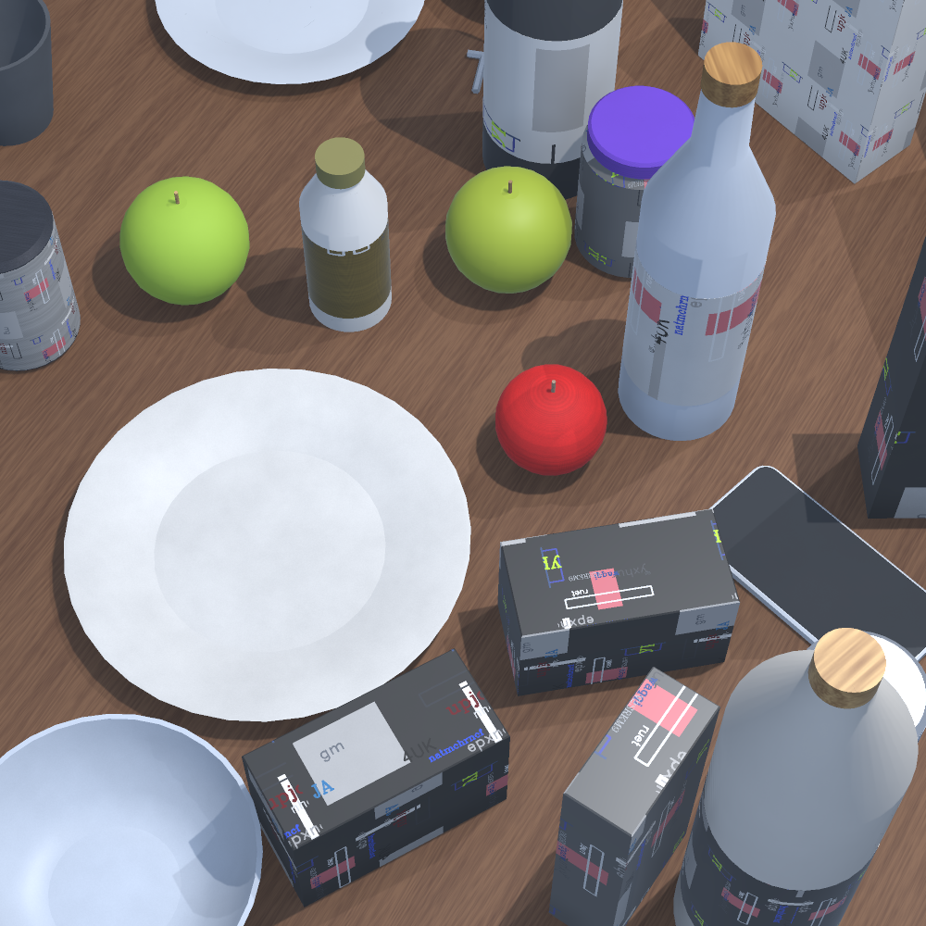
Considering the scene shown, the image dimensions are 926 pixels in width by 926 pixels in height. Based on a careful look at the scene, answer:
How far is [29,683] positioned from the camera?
1.144 metres

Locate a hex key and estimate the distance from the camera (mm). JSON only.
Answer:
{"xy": [479, 69], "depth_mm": 1398}

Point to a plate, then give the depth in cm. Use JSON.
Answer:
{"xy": [267, 544], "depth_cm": 118.9}

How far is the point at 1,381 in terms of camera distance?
4.127 ft

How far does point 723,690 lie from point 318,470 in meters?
0.286

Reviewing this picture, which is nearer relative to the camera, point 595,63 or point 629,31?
point 595,63

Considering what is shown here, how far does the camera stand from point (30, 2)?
133.0 centimetres

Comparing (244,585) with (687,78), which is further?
(687,78)

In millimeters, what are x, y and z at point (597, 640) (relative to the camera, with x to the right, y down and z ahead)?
(76, 100, 1096)

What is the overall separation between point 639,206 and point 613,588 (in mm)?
276

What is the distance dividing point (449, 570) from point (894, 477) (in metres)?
0.273

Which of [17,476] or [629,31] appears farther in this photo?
[629,31]

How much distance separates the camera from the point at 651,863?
1027 mm

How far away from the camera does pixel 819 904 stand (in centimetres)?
93.8

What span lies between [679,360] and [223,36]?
1.527 feet

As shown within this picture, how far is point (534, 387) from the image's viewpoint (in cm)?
118.1

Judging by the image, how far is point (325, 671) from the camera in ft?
3.724

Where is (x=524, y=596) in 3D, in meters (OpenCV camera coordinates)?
(0.035, 0.075, 1.088)

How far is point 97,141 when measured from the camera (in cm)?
136.7
